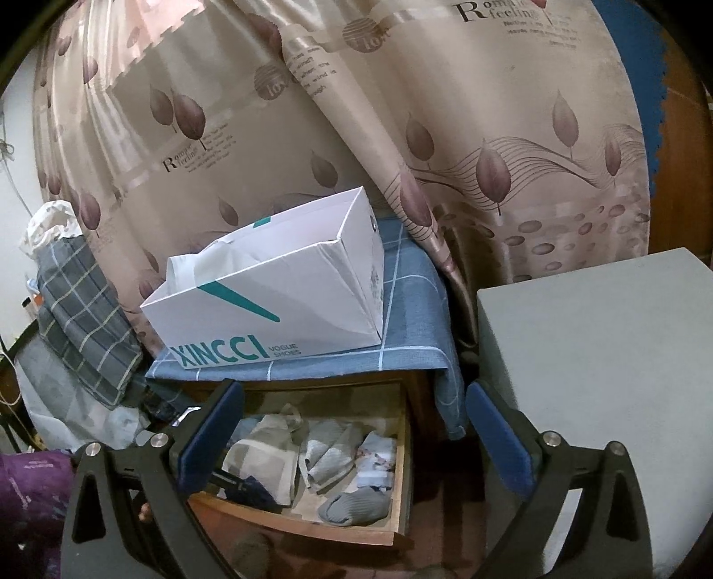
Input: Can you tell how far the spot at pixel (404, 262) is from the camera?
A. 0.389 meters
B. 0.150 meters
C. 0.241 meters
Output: A.
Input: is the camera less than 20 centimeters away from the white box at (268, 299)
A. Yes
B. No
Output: B.
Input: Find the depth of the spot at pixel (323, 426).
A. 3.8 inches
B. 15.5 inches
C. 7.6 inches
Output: B.
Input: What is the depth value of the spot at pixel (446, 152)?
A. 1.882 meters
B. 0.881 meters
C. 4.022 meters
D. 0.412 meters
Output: D.
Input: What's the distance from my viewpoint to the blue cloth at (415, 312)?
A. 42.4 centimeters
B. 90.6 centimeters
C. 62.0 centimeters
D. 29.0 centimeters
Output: D.
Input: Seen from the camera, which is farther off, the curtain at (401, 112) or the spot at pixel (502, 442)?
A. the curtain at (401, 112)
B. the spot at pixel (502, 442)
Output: A.
